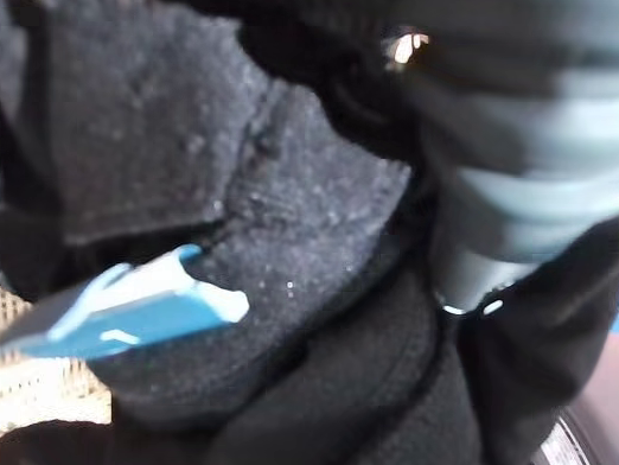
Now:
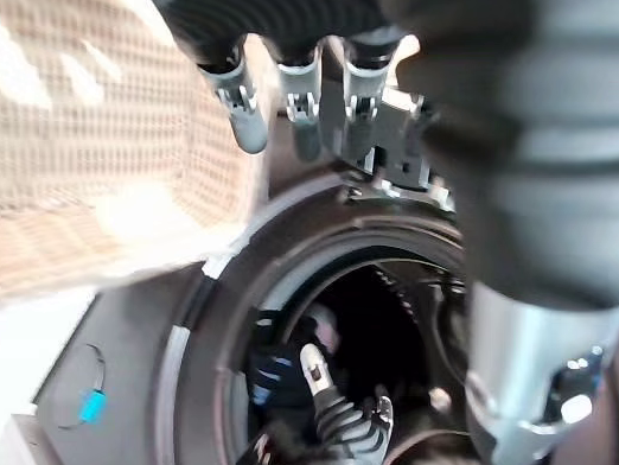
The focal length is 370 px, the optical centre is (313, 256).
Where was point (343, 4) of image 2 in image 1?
on the gripper
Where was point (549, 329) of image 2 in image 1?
moved
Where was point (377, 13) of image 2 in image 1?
on the gripper
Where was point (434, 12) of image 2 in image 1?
on the gripper
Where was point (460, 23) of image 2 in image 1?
on the gripper
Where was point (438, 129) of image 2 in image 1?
on the gripper
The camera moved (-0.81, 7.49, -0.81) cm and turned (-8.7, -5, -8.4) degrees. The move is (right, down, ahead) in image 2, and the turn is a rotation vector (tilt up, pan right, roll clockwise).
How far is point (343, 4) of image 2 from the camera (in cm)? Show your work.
Match in image 1: it moves with the camera, so can't triangulate
Estimated depth ≈ 6.6 cm
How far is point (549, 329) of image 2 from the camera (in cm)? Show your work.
Match in image 1: it moved, so can't triangulate
Estimated depth ≈ 6.9 cm
